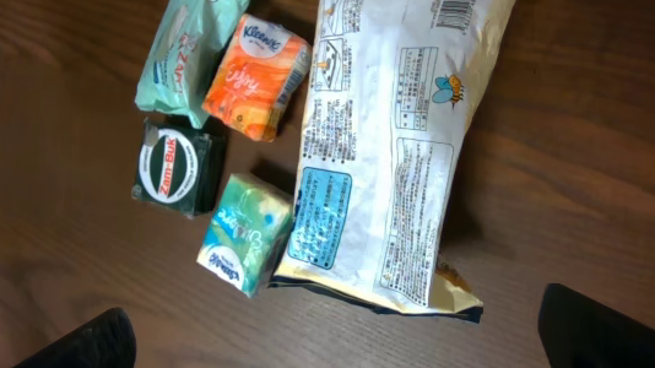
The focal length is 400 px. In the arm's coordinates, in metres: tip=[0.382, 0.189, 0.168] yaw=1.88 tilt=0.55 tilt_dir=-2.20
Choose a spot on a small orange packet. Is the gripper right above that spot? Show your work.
Small orange packet: pixel (263, 69)
Going straight down, the gripper lands at: (404, 252)
Error right in the picture ≈ -0.096 m
Error up in the picture ≈ 0.111 m
Picture right, in the arm's axes = (cos(yaw), sin(yaw)) = (cos(1.88), sin(1.88)) = (-0.304, 0.953)
Picture up, in the arm's axes = (-sin(yaw), cos(yaw)) = (-0.953, -0.304)
Move = error right × picture right + error up × picture up = -0.096 × (-0.304, 0.953) + 0.111 × (-0.953, -0.304) = (-0.077, -0.125) m
Goal = tip + move = (0.382, 0.189) + (-0.077, -0.125) = (0.305, 0.064) m
Distance to move = √((-0.077)² + (-0.125)²) = 0.147 m
Lined up (within 0.02 m)? 0.147 ≥ 0.02, so no
